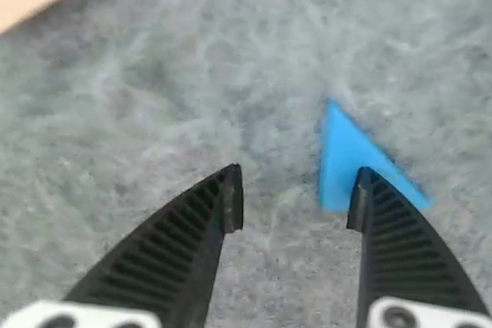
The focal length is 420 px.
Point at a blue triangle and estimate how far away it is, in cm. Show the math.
Position in the image: (349, 150)
Endpoints: (323, 209), (382, 151)
Apparent span = √((382 - 323)² + (209 - 151)²) = 83 px
Actual span ≈ 2.8 cm
Distance = focal length × actual span / apparent span = 420 × 2.8 / 83 = 14.2 cm
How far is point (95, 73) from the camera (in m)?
0.113
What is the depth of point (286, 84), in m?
0.118
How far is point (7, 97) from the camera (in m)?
0.114
